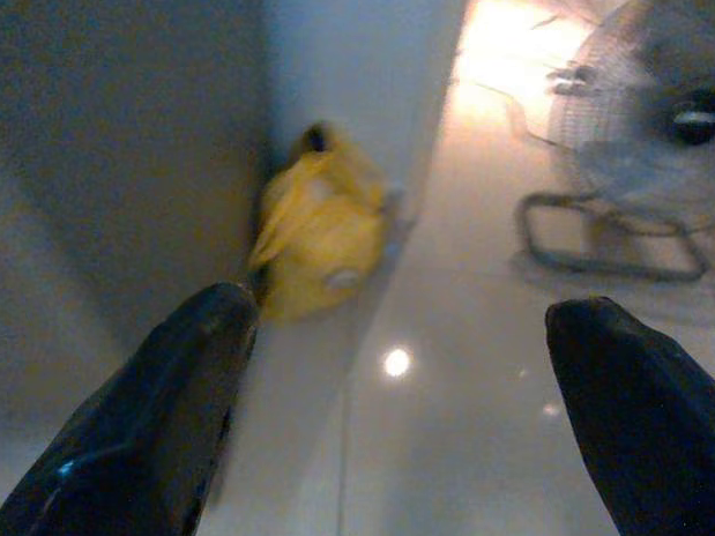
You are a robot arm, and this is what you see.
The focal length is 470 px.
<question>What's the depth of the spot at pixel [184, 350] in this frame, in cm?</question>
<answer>7.3 centimeters</answer>
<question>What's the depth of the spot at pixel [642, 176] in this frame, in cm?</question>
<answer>86.5 centimeters</answer>
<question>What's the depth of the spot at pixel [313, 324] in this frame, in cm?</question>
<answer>86.4 centimeters</answer>
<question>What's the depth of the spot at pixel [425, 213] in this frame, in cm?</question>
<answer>106.2 centimeters</answer>
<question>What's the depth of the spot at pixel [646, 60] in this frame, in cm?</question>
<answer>79.5 centimeters</answer>
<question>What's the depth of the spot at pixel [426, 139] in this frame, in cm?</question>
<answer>88.5 centimeters</answer>
